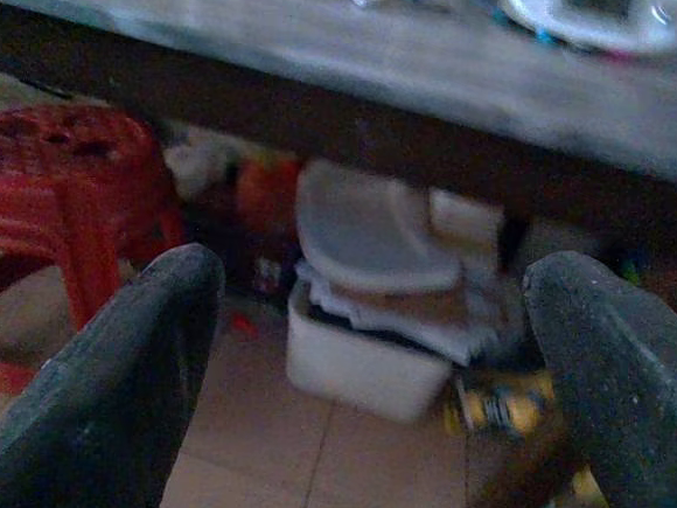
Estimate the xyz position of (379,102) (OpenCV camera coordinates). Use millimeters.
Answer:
(34, -123, 380)

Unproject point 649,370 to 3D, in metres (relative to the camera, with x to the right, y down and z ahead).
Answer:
(0.043, 0.016, 0.065)

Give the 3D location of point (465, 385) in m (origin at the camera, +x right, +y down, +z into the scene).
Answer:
(0.242, 0.251, 0.906)

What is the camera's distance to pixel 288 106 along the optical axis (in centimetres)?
40.1

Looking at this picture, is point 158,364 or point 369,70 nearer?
point 158,364

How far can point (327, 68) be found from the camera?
1.178 feet

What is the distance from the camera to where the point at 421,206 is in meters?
0.975

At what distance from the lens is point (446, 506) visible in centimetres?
82.2

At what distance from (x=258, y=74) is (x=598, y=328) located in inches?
14.35

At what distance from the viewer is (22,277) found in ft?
3.007

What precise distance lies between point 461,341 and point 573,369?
727mm

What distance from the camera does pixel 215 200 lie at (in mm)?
991

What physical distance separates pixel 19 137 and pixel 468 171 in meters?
0.602

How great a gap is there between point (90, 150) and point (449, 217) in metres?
0.623

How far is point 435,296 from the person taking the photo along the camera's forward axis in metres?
0.835

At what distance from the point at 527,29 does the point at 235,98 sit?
47.3cm

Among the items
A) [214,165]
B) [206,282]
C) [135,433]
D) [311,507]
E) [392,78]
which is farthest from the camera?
[214,165]

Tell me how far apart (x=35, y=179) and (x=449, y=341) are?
634mm

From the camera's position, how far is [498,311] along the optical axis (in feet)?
2.791

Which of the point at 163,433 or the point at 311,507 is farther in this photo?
the point at 311,507

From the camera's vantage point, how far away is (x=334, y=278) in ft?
2.653

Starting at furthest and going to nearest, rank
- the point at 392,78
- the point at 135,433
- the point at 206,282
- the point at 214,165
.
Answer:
the point at 214,165, the point at 392,78, the point at 206,282, the point at 135,433

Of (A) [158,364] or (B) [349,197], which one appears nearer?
(A) [158,364]
